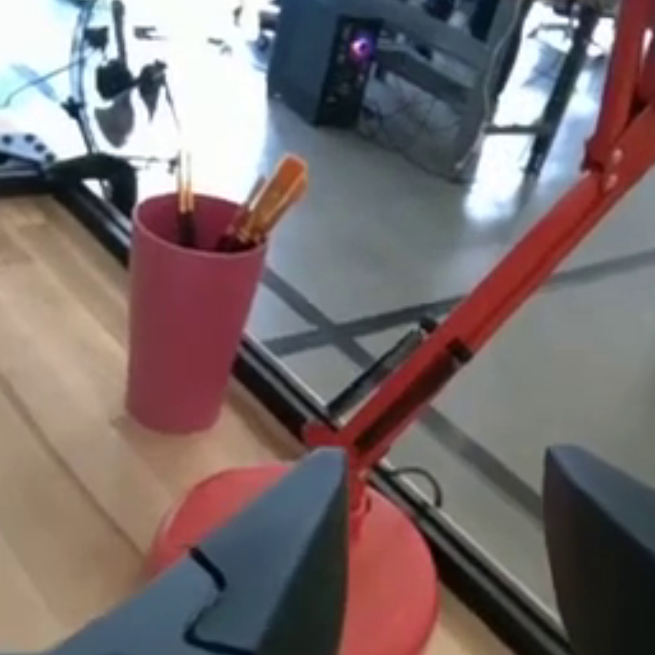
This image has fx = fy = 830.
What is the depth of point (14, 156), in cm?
71.2
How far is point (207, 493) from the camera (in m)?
0.436
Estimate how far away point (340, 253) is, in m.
2.707
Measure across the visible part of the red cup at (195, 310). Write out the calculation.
Real size ≈ 14.2 cm
Endpoints: (191, 433), (199, 196)
Size in pixels = √((199 − 191)² + (433 − 196)²) = 237 px
